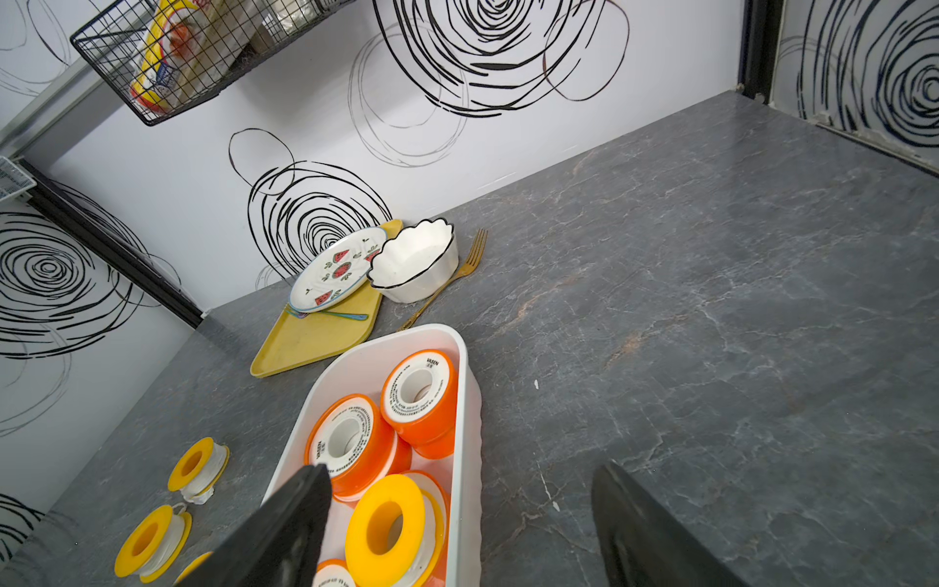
**If the orange sealing tape spool at pixel (418,392) is struck on the side facing toward the yellow-flanged spool at pixel (154,543), which way does it get knocked from the camera's view, right or left?**
Right.

**The arm nudges the yellow-flanged spool at pixel (154,543) directly toward the orange sealing tape spool at pixel (418,392). In which image direction does the yellow-flanged spool at pixel (154,543) move, left or right?**
Right.

